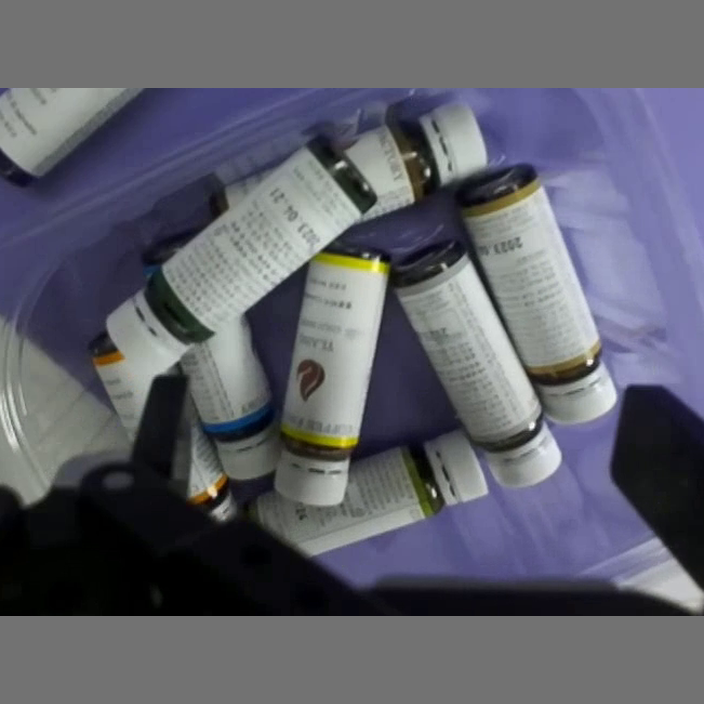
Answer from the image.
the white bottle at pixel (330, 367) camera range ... 23 centimetres
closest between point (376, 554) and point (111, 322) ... point (111, 322)
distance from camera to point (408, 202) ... 23 centimetres
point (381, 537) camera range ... 28 centimetres
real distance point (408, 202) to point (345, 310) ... 4 centimetres
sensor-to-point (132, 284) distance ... 24 centimetres
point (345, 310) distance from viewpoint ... 23 centimetres
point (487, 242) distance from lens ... 23 centimetres
